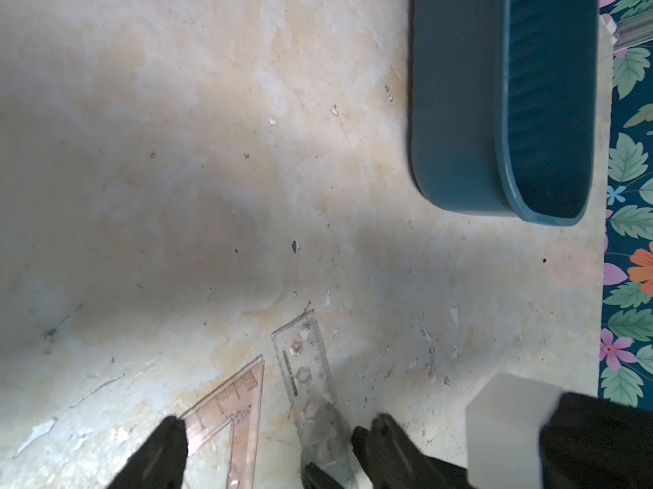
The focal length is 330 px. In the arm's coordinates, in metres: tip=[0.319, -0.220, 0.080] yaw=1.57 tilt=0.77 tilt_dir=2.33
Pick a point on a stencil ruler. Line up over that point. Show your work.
Stencil ruler: at (322, 427)
Spot straight below the gripper: (199, 367)
Error right in the image ≈ 0.076 m
Error up in the image ≈ -0.048 m
Image right, in the arm's axes = (cos(yaw), sin(yaw)) = (cos(1.57), sin(1.57)) = (0.001, 1.000)
Image up, in the arm's axes = (-sin(yaw), cos(yaw)) = (-1.000, 0.001)
Move = error right × image right + error up × image up = 0.076 × (0.001, 1.000) + (-0.048) × (-1.000, 0.001) = (0.048, 0.076) m
Goal = tip + move = (0.319, -0.220) + (0.048, 0.076) = (0.367, -0.144) m
Length of the move = √(0.048² + 0.076²) = 0.090 m
Lined up already (within 0.02 m)? 0.090 ≥ 0.02, so no
